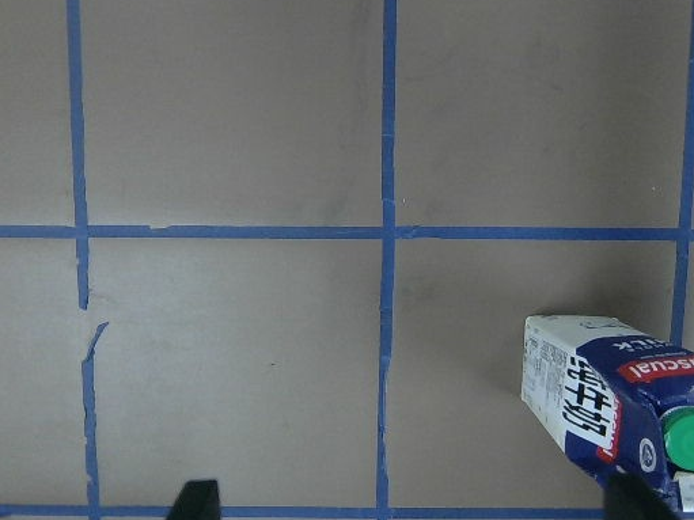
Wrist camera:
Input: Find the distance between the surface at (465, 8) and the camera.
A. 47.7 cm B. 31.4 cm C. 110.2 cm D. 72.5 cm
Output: A
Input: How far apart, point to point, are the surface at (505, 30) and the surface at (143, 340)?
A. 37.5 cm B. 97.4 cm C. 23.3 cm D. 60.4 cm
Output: A
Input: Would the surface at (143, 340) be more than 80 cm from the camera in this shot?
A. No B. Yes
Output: A
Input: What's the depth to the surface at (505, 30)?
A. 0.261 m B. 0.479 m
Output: B
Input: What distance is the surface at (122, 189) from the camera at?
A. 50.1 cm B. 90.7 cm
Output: A
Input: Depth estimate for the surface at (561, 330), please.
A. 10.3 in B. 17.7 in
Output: B
